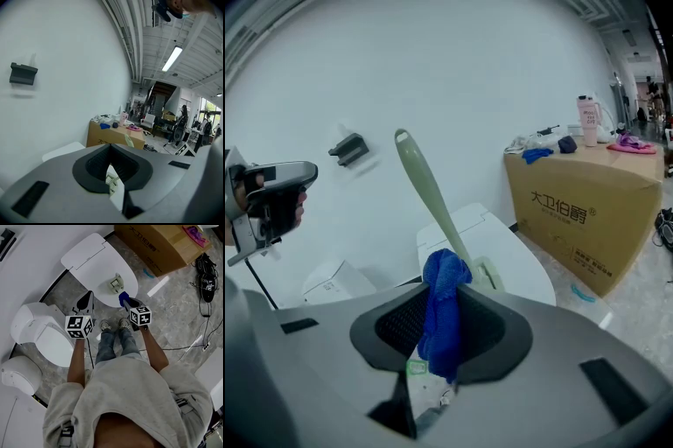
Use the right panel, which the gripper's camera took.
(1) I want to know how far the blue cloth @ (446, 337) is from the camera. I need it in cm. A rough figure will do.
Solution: Maybe 9 centimetres.
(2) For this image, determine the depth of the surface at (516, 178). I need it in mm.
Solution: I'd say 762 millimetres.
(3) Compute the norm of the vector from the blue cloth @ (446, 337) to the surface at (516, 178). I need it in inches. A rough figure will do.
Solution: Best guess: 35 inches.
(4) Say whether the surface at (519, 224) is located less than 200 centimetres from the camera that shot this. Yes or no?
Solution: yes
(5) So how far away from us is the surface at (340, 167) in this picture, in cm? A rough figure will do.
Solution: It's roughly 54 centimetres from the lens.
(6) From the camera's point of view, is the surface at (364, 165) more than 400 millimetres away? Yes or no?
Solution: yes
